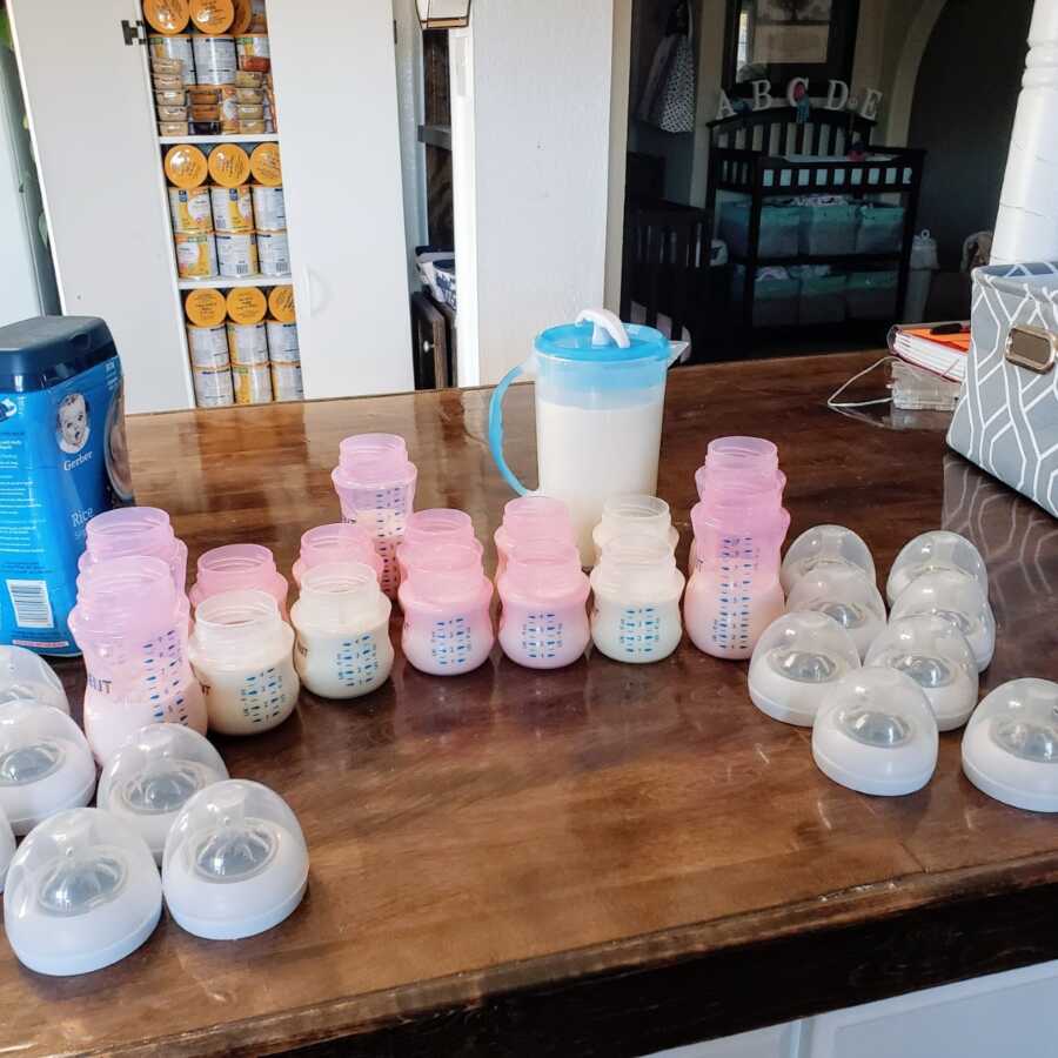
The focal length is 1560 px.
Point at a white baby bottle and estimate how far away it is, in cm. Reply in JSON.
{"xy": [245, 662], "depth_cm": 101.1}
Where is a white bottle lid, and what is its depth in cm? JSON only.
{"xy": [234, 862], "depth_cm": 87.5}
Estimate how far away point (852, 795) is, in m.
0.969
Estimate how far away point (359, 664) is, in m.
1.051
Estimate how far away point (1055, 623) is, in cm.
116.2
